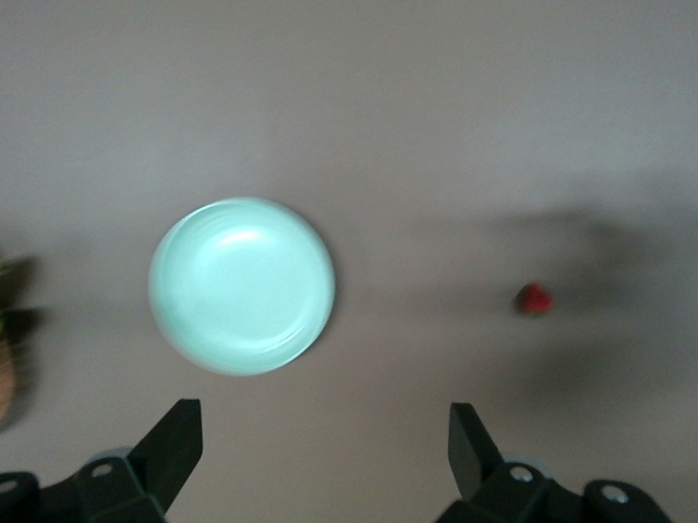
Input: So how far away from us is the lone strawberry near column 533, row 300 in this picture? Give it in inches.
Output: 19.3 in
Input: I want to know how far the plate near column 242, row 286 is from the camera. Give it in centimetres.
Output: 49.2 cm
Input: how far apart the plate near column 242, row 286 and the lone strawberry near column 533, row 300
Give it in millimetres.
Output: 340 mm
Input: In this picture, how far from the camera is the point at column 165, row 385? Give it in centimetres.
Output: 51.9 cm
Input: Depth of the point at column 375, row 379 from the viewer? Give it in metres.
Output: 0.516 m
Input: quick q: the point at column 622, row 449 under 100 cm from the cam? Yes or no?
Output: yes
